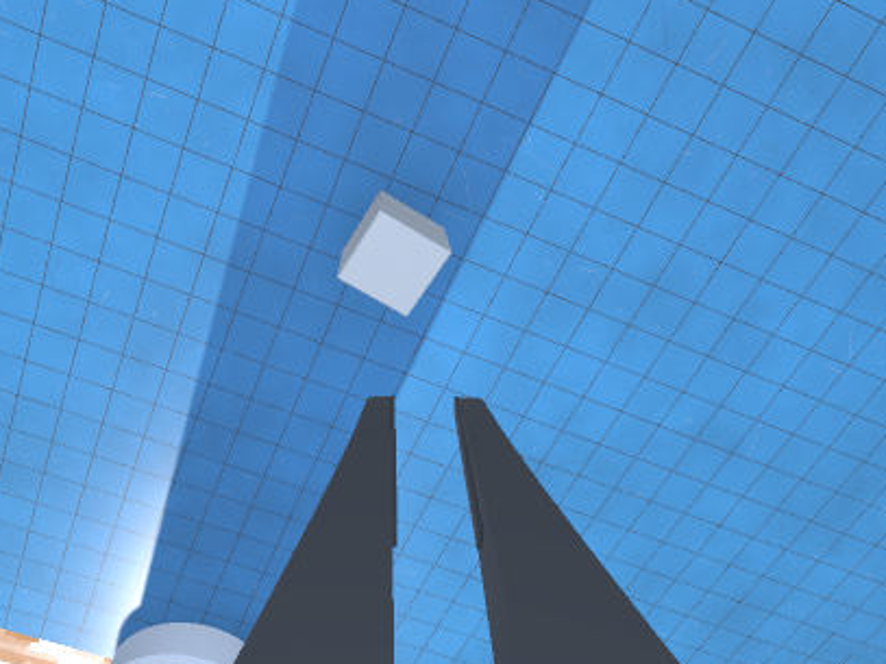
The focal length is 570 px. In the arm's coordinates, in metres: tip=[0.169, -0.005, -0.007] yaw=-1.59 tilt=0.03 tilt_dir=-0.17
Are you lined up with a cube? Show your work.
Cube: at (395, 253)
Going straight down, the gripper lands at: (411, 286)
Offset right in the image ~ -0.006 m
Offset up in the image ~ 0.013 m
Image right, in the arm's axes = (cos(yaw), sin(yaw)) = (cos(-1.59), sin(-1.59)) = (-0.019, -1.000)
Image up, in the arm's axes = (-sin(yaw), cos(yaw)) = (1.000, -0.019)
Move = offset right * image right + offset up * image up = -0.006 * (-0.019, -1.000) + 0.013 * (1.000, -0.019) = (0.013, 0.006) m
New position = tip + move = (0.169, -0.005) + (0.013, 0.006) = (0.182, 0.001) m
Length of the move = sqrt(0.013**2 + 0.006**2) = 0.014 m
Lined up (within 0.02 m)? 0.014 < 0.02, so yes
